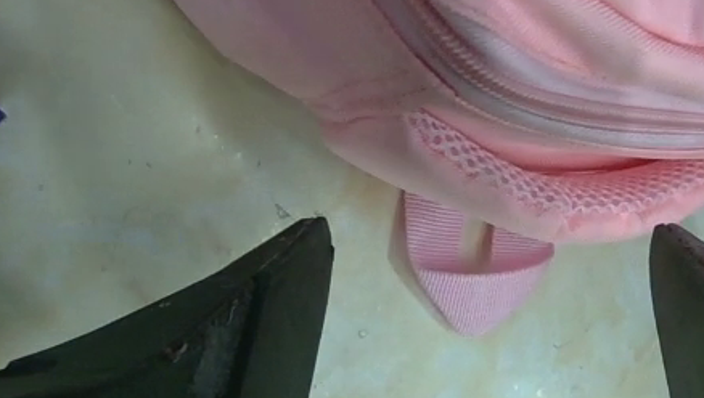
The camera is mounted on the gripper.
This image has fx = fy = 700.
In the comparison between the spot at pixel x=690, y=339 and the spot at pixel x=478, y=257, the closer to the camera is the spot at pixel x=690, y=339.
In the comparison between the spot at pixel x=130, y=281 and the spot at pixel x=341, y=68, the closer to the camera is the spot at pixel x=341, y=68.
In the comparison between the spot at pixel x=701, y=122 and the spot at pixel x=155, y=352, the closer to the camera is the spot at pixel x=155, y=352.
